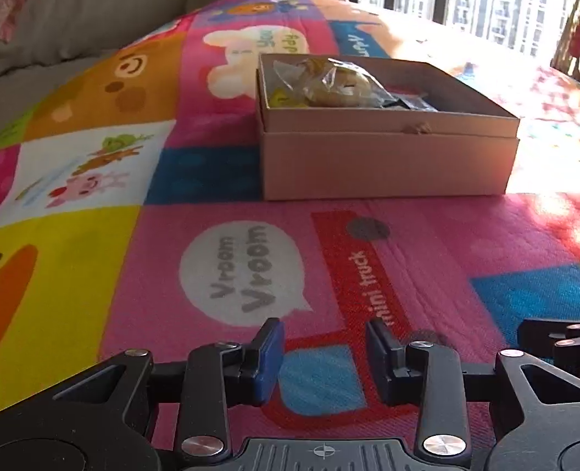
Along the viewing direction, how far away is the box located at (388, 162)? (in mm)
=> 279
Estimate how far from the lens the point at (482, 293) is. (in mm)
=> 215
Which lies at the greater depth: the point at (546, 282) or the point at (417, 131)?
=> point at (417, 131)
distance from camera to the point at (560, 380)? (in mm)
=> 73
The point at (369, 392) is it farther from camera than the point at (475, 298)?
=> No.
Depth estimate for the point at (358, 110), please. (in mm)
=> 258
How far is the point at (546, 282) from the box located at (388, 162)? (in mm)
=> 136
